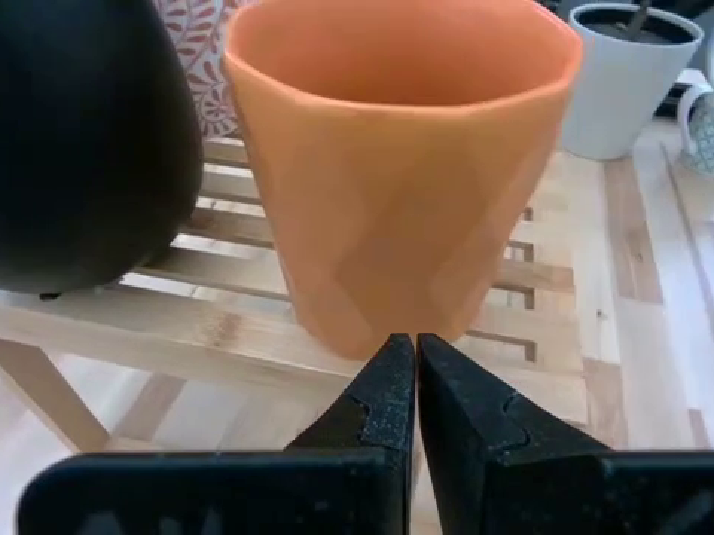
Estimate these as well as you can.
- Give the depth of the spot at pixel column 317, row 287 relative to the camera. Report lengths in cm.
- Around 13.4 cm.
- Report the depth value at the spot at pixel column 374, row 393. Report lengths in cm.
- Around 7.5 cm.
- Based on this photo, what's the distance between the spot at pixel column 708, row 425 and the spot at pixel column 130, row 202? Report lengths in cm.
- Around 39.8 cm.
- Measure the spot at pixel column 317, row 287 to the spot at pixel column 139, row 446, straight line. Report lengths in cm.
- Around 25.6 cm.
- in the picture how much farther away the spot at pixel column 139, row 446 is than the spot at pixel column 69, row 67
Report lengths in cm.
- Around 19.8 cm.
